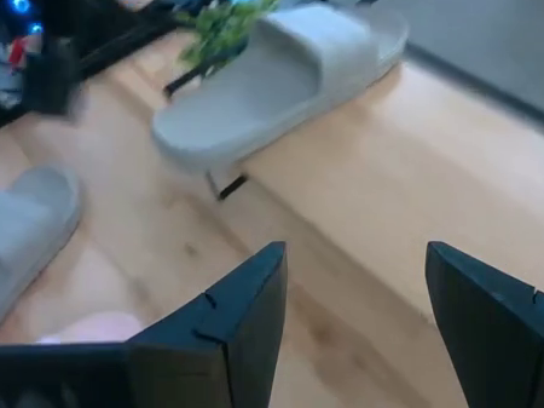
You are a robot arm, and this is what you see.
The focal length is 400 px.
[request] Is the gripper on the left-hand side of the black leg @ column 229, row 187? Yes or no?
[reply] no
[request] Which way in the image should the gripper move, vertically, to back off from the green plant @ column 229, row 18? Reply with up or down.
[reply] down
[request] Is the claw left of the green plant @ column 229, row 18? Yes or no?
[reply] no
[request] When the black leg @ column 229, row 187 is moved to the green plant @ column 229, row 18, is the motion up or down in the image?
[reply] up
